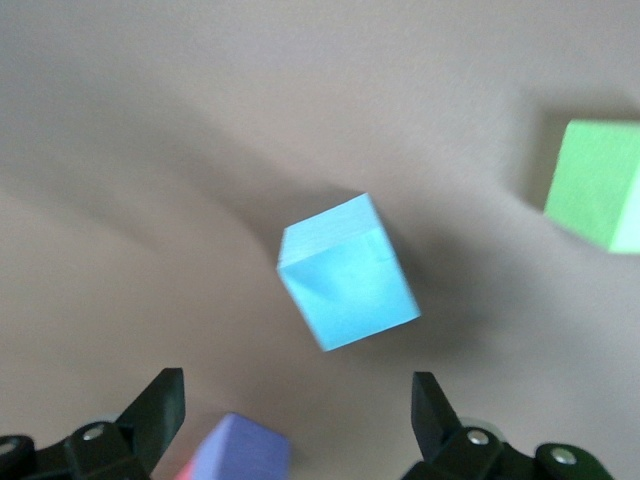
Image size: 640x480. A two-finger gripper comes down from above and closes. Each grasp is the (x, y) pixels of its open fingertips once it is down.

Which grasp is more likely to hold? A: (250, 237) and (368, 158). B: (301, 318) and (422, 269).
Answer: B

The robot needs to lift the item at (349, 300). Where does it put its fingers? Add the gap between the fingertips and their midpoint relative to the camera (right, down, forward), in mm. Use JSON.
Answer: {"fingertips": [[282, 286], [410, 239]], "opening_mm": 84, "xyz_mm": [13, 12, 237]}

